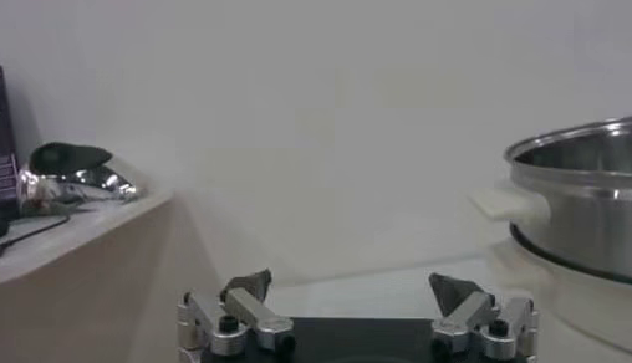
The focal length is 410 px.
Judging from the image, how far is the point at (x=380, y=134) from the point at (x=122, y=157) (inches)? Roughly 18.1 inches.
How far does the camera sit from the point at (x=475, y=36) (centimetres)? Roughly 63.0 centimetres.
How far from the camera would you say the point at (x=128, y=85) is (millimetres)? Roughly 724 millimetres.
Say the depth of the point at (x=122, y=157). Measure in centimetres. Roughly 74.9 centimetres.
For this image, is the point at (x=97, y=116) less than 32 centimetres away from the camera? No.
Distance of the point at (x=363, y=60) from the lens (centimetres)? Roughly 66.2 centimetres.
